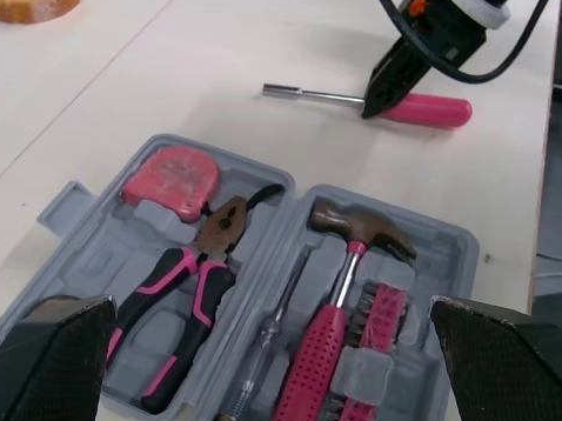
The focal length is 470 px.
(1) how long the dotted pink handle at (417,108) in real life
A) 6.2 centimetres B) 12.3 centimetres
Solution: A
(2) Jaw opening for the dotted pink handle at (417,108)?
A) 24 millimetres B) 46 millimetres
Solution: A
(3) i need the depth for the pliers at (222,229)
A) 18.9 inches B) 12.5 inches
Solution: B
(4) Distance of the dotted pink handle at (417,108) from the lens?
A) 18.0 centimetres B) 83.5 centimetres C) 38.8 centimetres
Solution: C
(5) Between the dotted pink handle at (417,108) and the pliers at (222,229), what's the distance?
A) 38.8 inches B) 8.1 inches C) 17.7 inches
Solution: B
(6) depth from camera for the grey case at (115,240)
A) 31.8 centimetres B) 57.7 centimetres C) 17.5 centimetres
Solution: A
